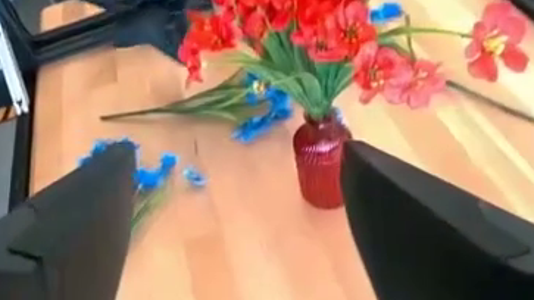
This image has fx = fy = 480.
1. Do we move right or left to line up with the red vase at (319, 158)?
Right.
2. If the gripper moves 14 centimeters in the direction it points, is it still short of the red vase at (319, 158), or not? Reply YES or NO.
YES.
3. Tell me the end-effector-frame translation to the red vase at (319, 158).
Right 10.9 centimeters, then down 17.7 centimeters, then forward 31.3 centimeters.
